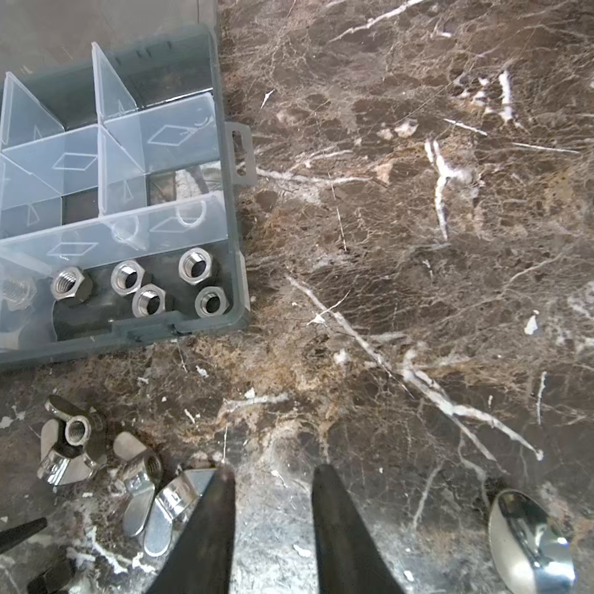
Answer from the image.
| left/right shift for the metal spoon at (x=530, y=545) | 126 mm to the right |
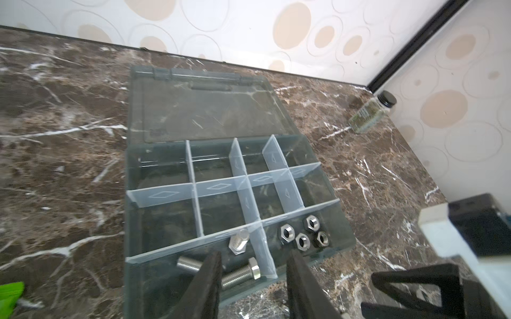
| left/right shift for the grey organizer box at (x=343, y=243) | 146 mm to the right |
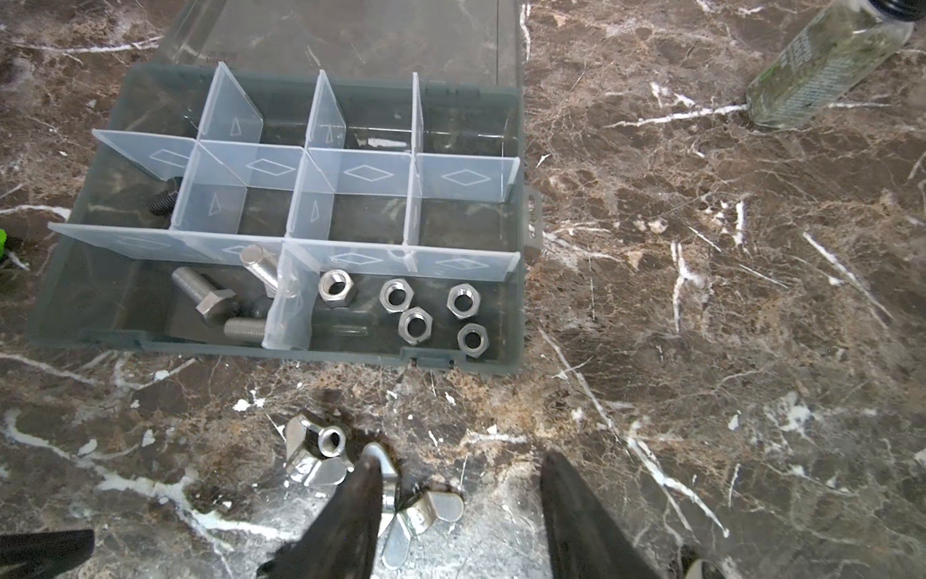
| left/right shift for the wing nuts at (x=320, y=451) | 92 mm to the left |
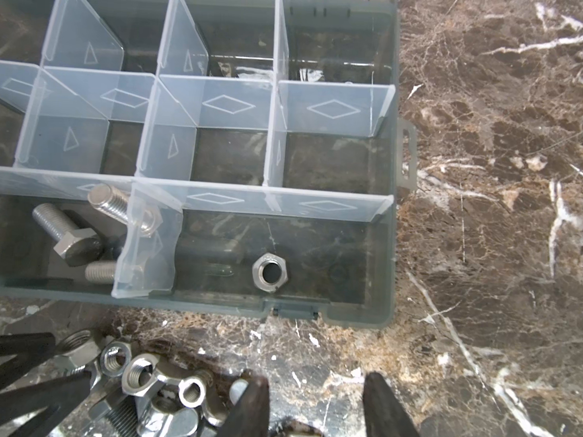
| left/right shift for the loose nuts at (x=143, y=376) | 117 mm to the left |
